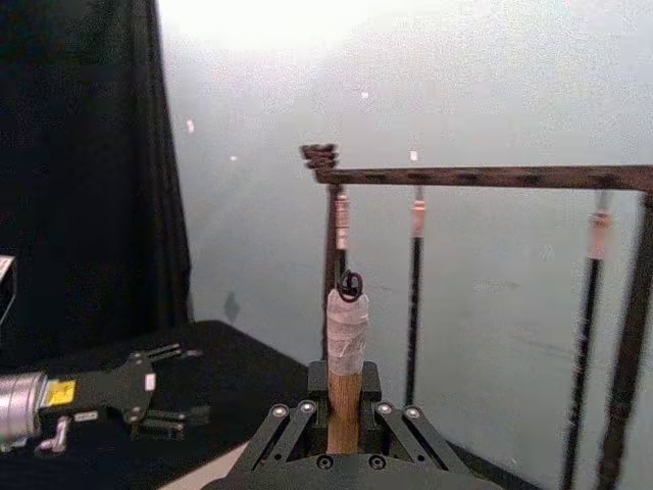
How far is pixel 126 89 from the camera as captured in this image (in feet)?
3.047

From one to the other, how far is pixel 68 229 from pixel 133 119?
291 millimetres

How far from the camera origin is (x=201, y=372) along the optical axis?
694mm

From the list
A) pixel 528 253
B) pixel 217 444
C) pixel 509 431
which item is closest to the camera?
pixel 528 253

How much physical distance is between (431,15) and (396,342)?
41.1cm

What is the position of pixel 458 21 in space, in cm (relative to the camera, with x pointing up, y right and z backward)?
(24.4, 14.6, -43.4)

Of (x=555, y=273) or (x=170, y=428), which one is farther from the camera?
(x=555, y=273)

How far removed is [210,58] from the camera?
0.809 metres

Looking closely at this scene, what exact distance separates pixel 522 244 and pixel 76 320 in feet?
3.003

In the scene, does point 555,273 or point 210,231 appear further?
point 210,231

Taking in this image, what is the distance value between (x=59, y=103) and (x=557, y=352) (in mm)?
1000

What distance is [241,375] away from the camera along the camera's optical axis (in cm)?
68.4

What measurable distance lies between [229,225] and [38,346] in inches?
19.05

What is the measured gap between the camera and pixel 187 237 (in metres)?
1.005

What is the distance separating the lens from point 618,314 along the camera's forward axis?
14.25 inches

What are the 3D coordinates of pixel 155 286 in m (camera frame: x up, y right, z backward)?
(-0.101, -0.415, -0.986)

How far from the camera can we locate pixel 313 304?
68.1cm

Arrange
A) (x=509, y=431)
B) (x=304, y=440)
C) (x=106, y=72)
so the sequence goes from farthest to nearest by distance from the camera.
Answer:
1. (x=106, y=72)
2. (x=509, y=431)
3. (x=304, y=440)

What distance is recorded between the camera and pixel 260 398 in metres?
0.611

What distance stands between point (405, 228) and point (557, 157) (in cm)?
19.4

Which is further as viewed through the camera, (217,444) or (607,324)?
(217,444)

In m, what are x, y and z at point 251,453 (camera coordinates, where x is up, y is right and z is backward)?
(-0.058, -0.020, -0.112)

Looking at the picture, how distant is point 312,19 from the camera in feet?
1.936
